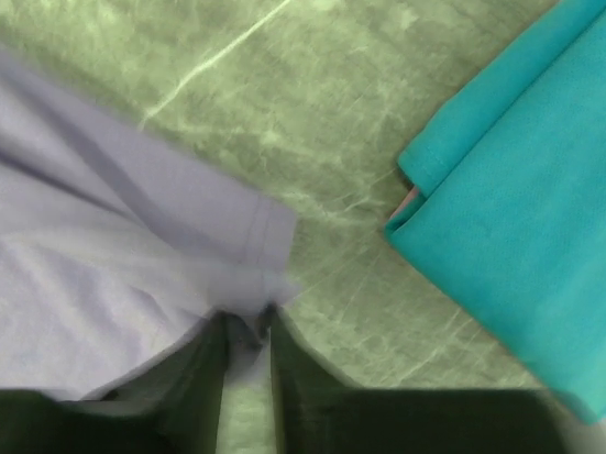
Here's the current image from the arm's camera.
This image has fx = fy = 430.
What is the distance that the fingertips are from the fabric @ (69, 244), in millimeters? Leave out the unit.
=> 101
